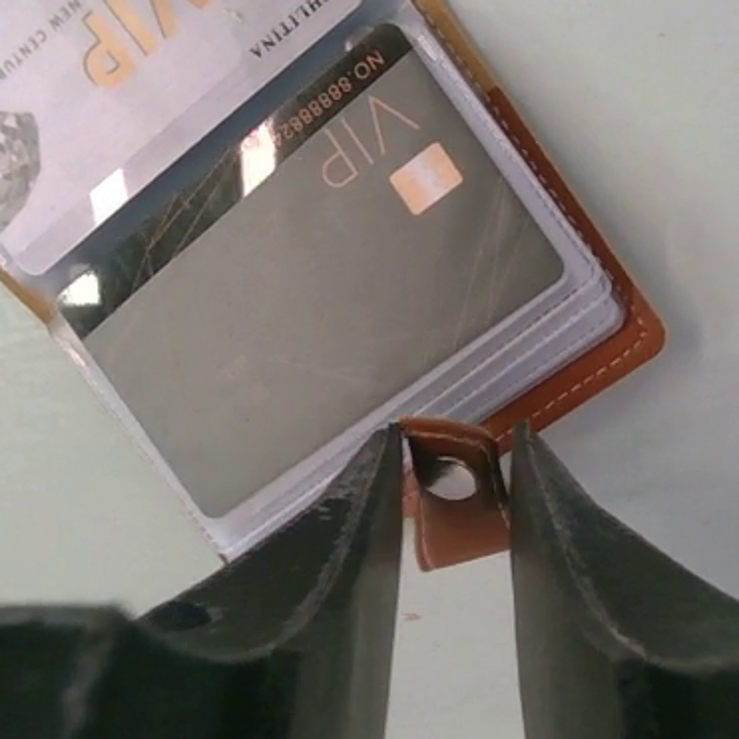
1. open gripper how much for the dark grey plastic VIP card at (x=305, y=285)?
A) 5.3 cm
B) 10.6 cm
A) 5.3 cm
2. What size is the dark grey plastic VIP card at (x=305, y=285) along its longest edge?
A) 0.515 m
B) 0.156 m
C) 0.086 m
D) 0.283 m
C) 0.086 m
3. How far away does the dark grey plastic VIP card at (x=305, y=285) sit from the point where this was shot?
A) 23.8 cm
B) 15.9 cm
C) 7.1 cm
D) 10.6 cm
B) 15.9 cm
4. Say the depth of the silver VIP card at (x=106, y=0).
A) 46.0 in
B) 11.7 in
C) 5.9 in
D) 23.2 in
C) 5.9 in
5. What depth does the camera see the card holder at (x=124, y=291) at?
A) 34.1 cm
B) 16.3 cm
B) 16.3 cm
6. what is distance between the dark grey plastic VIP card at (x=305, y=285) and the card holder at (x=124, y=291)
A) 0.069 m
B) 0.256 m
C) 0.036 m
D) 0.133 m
C) 0.036 m
